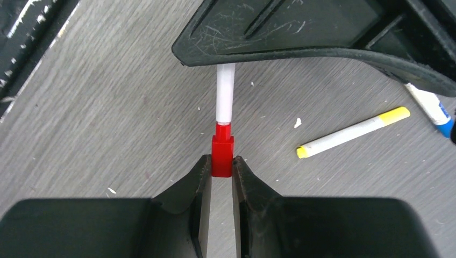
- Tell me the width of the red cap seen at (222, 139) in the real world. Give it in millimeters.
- 12 millimeters
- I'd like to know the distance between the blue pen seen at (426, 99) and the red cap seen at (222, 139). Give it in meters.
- 0.228 meters
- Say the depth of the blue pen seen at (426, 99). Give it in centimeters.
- 23.1 centimeters
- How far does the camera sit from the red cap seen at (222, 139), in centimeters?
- 13.4 centimeters
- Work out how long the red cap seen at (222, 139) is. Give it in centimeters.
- 3.2 centimeters
